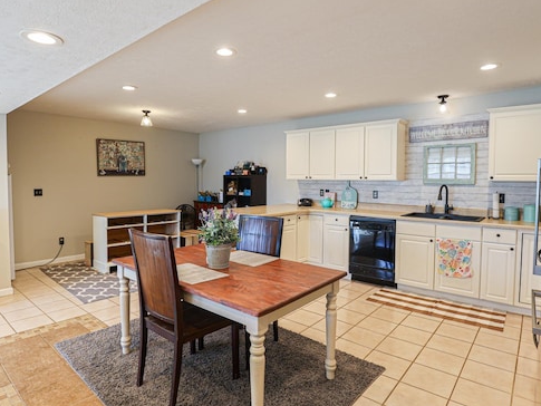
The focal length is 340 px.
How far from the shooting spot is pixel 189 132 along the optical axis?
22.9 ft

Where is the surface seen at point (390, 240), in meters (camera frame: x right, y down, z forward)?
(1.46, 0.45, 4.17)

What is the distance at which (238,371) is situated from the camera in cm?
238

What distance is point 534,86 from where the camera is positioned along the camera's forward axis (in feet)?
11.8

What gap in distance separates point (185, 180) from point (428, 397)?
585 cm

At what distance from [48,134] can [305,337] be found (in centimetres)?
476

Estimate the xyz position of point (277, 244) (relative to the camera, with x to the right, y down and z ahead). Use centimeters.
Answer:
(5, 35, 284)

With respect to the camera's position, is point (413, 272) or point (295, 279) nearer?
point (295, 279)

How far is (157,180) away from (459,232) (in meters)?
5.13

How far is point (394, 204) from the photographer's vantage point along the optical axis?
4.76 m

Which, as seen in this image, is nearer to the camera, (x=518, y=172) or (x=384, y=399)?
(x=384, y=399)

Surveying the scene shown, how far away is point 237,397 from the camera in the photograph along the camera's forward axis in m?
2.17

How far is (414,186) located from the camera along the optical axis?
4.58 meters

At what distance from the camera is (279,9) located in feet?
6.31

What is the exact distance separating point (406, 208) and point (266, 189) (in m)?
2.46

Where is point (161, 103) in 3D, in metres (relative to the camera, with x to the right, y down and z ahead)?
(-1.42, -1.30, 4.34)

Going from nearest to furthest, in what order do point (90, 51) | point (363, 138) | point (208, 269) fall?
point (90, 51)
point (208, 269)
point (363, 138)

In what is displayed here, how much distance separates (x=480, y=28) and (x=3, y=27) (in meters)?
2.75

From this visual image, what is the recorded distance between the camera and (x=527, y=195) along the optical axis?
12.5 feet

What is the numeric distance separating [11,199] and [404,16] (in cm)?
519

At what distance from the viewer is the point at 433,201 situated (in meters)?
4.45

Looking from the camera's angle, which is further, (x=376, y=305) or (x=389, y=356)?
(x=376, y=305)

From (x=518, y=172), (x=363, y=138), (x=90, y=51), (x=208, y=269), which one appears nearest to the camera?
(x=90, y=51)
